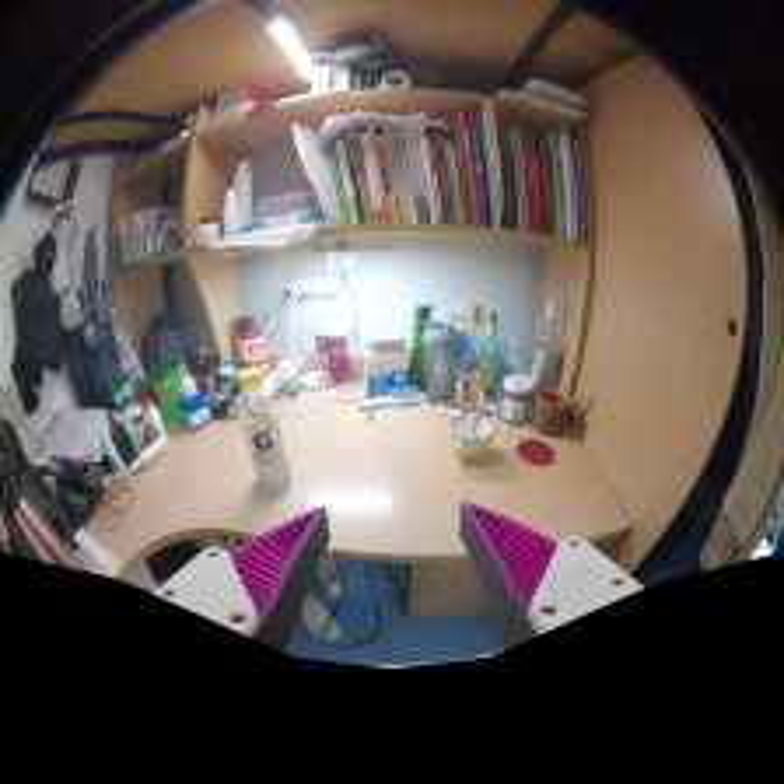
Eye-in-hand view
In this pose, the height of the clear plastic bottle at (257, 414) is 227 mm.
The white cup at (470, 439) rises 73 mm from the tabletop.
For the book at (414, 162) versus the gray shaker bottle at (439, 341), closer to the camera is the book.
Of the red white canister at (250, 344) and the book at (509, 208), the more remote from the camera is the red white canister.
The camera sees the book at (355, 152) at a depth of 520 mm.
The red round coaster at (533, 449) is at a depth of 656 mm.
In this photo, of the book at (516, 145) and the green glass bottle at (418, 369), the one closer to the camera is the book.
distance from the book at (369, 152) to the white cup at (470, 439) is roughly 657 mm
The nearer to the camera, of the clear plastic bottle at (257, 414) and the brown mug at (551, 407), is the clear plastic bottle.
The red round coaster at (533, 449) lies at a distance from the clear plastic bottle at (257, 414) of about 592 mm.
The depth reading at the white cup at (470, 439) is 587 mm.
